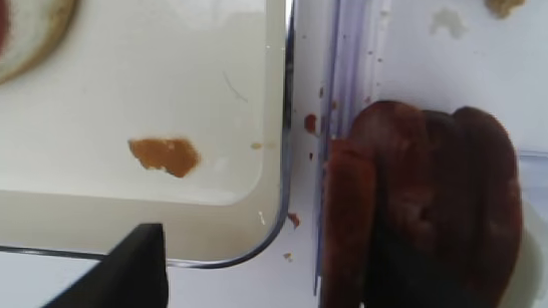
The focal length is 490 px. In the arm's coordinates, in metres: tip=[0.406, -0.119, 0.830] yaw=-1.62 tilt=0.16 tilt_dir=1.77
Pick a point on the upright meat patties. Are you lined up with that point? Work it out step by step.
Upright meat patties: at (425, 194)
Where the gripper would land: (285, 175)
Error right in the picture ≈ 0.037 m
Error up in the picture ≈ 0.017 m, after correcting for the viewing angle (in raw pixels, the point is below the landing spot)
Picture right, in the arm's axes = (cos(yaw), sin(yaw)) = (cos(-1.62), sin(-1.62)) = (-0.049, -0.999)
Picture up, in the arm's axes = (-sin(yaw), cos(yaw)) = (0.999, -0.049)
Move = error right * picture right + error up * picture up = 0.037 * (-0.049, -0.999) + 0.017 * (0.999, -0.049) = (0.015, -0.038) m
New position = tip + move = (0.406, -0.119) + (0.015, -0.038) = (0.421, -0.157) m
Length of the move = sqrt(0.015^2 + (-0.038)^2) = 0.041 m
Lined up (within 0.02 m)? 0.041 >= 0.02, so no
